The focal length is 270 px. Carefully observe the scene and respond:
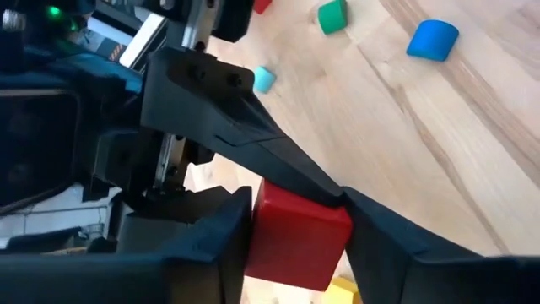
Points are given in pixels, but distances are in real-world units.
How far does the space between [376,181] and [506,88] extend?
0.136 m

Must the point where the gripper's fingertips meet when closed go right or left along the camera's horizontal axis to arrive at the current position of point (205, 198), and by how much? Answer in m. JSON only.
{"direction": "left", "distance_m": 0.045}

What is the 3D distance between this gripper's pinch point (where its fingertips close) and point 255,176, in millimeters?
282

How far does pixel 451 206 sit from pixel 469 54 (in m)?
0.142

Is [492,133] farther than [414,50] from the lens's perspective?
No

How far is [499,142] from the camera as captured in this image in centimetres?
22.9

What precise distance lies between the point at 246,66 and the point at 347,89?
0.182m

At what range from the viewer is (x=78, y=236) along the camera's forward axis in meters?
2.629

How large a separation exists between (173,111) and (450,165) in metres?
0.249

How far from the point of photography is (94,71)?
0.118 m

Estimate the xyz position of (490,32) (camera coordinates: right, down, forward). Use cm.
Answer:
(19.7, -11.0, 24.4)

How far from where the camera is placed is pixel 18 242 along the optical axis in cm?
231.3

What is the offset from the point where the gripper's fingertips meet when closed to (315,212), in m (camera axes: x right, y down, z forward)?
(0.004, 0.000, -0.021)

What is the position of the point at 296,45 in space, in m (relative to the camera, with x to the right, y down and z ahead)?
(0.034, -0.152, 0.379)

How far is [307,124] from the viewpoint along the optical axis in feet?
1.144

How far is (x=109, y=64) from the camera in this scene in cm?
13.8

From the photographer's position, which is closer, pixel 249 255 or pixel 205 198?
pixel 249 255

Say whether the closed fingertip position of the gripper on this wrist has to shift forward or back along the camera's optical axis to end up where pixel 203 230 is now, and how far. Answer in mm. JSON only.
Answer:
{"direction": "back", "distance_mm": 40}

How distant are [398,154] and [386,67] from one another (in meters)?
0.096

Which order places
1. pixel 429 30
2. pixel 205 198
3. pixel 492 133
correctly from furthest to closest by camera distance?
pixel 429 30 > pixel 492 133 > pixel 205 198

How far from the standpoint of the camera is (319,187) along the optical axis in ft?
0.307

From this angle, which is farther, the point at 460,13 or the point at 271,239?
the point at 460,13

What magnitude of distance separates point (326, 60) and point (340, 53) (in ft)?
0.064

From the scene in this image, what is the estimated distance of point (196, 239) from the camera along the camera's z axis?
65 mm

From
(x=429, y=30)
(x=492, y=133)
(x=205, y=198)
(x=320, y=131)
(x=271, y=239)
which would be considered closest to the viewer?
(x=271, y=239)

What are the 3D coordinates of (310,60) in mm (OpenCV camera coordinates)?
(50, -125, 362)

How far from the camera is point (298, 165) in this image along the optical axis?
9.9 centimetres
